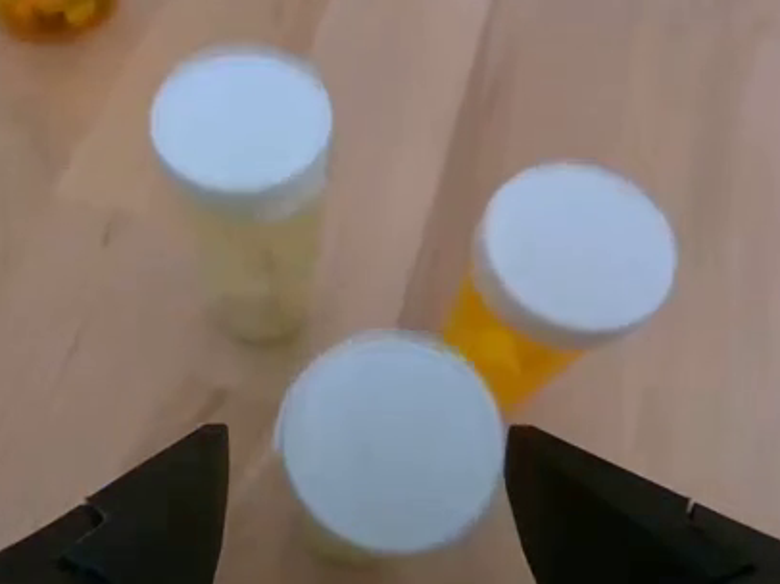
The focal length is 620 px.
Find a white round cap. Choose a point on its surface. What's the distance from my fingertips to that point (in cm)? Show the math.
Where the fingertips would meet: pixel (379, 446), depth ≈ 10.9 cm
White round cap: pixel (241, 116), depth ≈ 8.9 cm
Forward = object depth − fingertip depth = 8.9 − 10.9 = -2.0 cm
Right of the fingertips ≈ -2.2 cm
Down from the fingertips ≈ -5.1 cm
Straight-line distance = √(forward² + right² + down²) = √((-2.0)² + (-2.2)² + (-5.1)²) = 5.9 cm
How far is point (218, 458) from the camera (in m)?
0.10
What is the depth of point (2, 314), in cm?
14.2
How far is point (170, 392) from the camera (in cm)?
13.7
